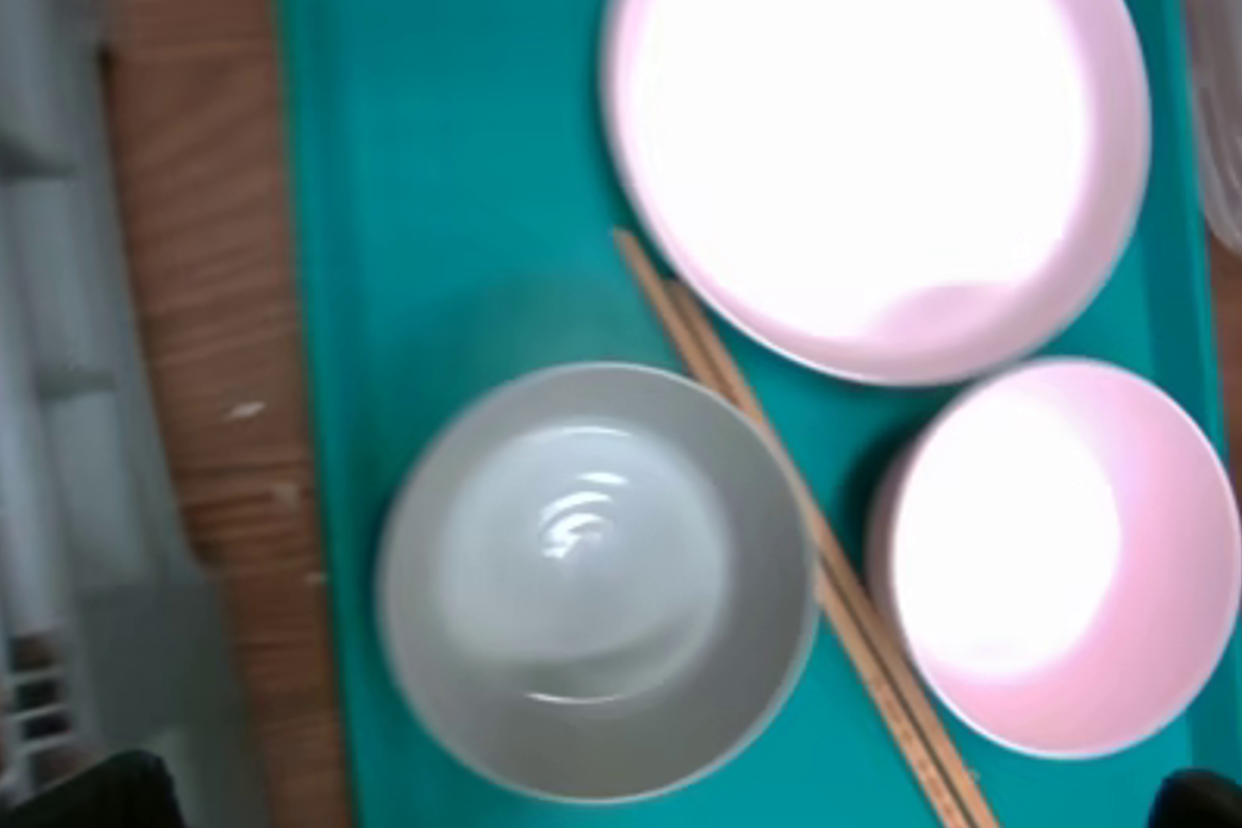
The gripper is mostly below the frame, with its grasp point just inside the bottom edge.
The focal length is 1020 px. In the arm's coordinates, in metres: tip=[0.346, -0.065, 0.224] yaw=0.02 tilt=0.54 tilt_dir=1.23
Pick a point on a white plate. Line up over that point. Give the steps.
White plate: at (873, 73)
Going straight down, the gripper lands at: (510, 594)
Error right in the picture ≈ 0.118 m
Error up in the picture ≈ 0.175 m
Picture right, in the arm's axes = (cos(yaw), sin(yaw)) = (cos(0.02), sin(0.02)) = (1.000, 0.020)
Picture up, in the arm's axes = (-sin(yaw), cos(yaw)) = (-0.020, 1.000)
Move = error right × picture right + error up × picture up = 0.118 × (1.000, 0.020) + 0.175 × (-0.020, 1.000) = (0.114, 0.177) m
Target = tip + move = (0.346, -0.065) + (0.114, 0.177) = (0.460, 0.112) m
Length of the move = √(0.114² + 0.177²) = 0.211 m
Lined up before moving (within 0.02 m)? 0.211 ≥ 0.02, so no
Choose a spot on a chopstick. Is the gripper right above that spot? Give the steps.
Chopstick: at (860, 630)
Going straight down, the gripper lands at: (510, 594)
Error right in the picture ≈ 0.115 m
Error up in the picture ≈ -0.013 m
Picture right, in the arm's axes = (cos(yaw), sin(yaw)) = (cos(0.02), sin(0.02)) = (1.000, 0.020)
Picture up, in the arm's axes = (-sin(yaw), cos(yaw)) = (-0.020, 1.000)
Move = error right × picture right + error up × picture up = 0.115 × (1.000, 0.020) + (-0.013) × (-0.020, 1.000) = (0.115, -0.011) m
Target = tip + move = (0.346, -0.065) + (0.115, -0.011) = (0.461, -0.076) m
Length of the move = √(0.115² + (-0.011)²) = 0.116 m
Lined up (within 0.02 m)? 0.116 ≥ 0.02, so no
